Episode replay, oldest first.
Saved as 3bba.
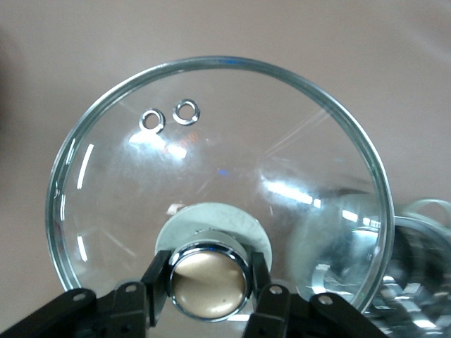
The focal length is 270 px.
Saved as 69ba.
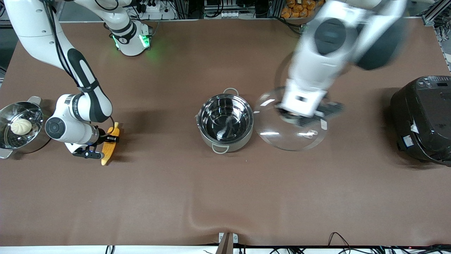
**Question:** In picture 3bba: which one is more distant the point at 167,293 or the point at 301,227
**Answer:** The point at 301,227.

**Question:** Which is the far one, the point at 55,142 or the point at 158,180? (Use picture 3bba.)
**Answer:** The point at 55,142.

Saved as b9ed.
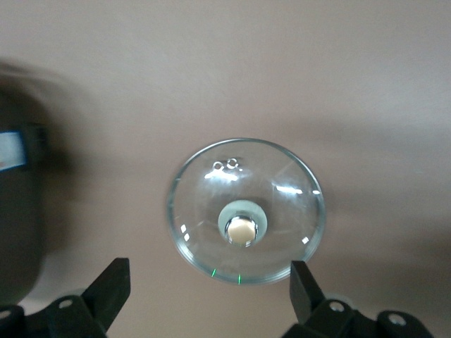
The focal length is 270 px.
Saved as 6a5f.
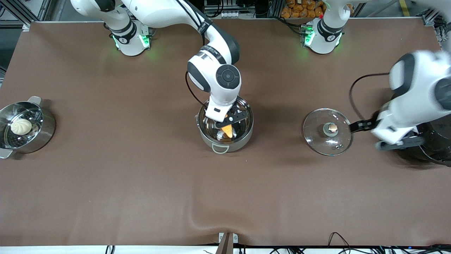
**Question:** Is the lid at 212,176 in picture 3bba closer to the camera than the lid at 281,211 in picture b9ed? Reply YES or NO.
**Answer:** YES.

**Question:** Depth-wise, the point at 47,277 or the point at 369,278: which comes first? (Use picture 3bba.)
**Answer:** The point at 369,278.

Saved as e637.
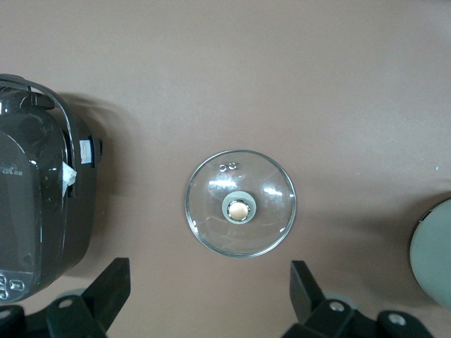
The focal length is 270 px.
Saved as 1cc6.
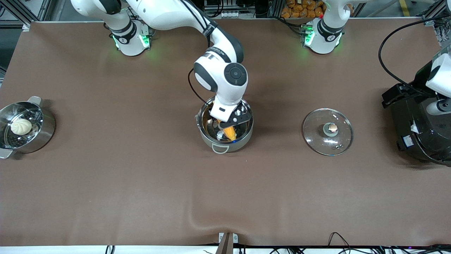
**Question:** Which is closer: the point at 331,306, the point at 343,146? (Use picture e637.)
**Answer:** The point at 331,306.

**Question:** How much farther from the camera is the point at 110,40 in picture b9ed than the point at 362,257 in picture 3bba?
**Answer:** 17.8 centimetres.

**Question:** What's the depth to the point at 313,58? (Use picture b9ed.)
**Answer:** 36.4 centimetres.

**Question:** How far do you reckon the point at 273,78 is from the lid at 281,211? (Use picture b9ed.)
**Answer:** 19.6 centimetres.

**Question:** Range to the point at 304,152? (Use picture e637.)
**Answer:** 57.8 centimetres.

